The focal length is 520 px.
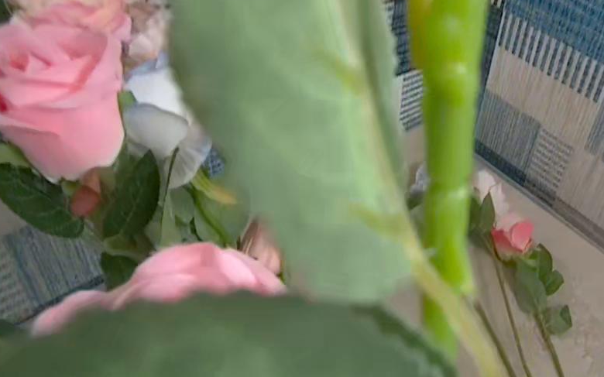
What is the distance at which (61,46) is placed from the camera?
23.5 cm

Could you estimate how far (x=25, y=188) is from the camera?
25.5 centimetres

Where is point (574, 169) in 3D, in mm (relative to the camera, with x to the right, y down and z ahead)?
(458, -28, 802)

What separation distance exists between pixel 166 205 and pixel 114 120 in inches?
2.14

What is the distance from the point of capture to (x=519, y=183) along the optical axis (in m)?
0.930

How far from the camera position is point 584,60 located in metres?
0.709

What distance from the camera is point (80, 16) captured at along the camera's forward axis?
260 millimetres

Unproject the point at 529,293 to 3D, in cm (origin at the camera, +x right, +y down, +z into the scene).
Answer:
(31.1, 13.7, 67.7)

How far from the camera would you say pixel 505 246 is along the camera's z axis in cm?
71.9

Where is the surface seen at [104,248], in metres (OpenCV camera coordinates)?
(-0.092, 0.027, 0.297)

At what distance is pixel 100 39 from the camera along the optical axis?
24.5cm

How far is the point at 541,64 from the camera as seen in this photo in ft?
2.559

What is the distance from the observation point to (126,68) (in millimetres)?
307
